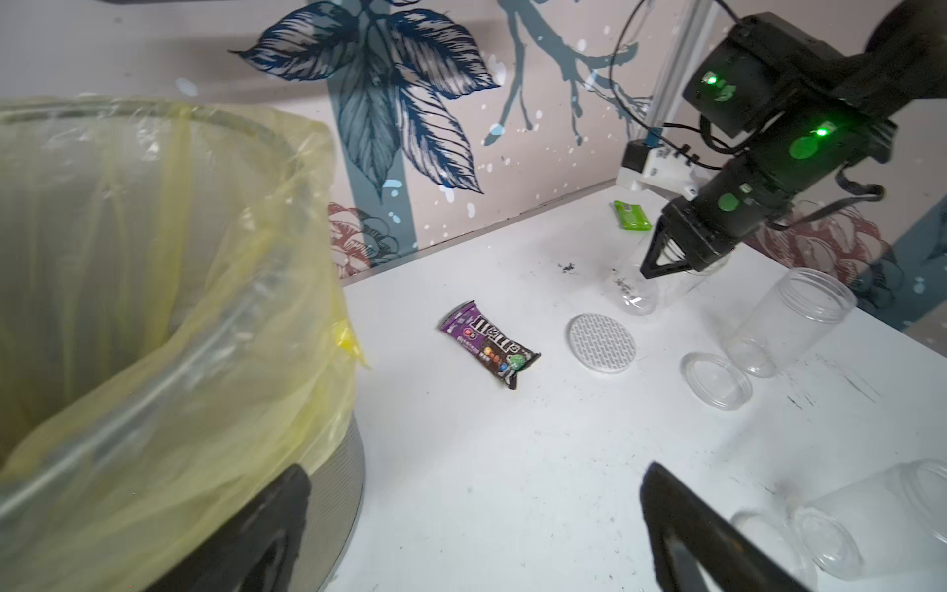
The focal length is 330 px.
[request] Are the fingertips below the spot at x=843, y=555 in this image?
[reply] no
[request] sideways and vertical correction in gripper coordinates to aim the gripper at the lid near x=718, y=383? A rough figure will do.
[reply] right: 30 cm, down: 19 cm
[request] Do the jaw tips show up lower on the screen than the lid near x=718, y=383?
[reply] yes
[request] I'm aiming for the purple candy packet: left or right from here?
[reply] right
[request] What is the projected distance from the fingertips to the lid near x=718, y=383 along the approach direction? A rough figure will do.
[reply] 25 cm
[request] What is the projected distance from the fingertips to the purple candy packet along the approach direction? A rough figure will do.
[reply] 26 cm
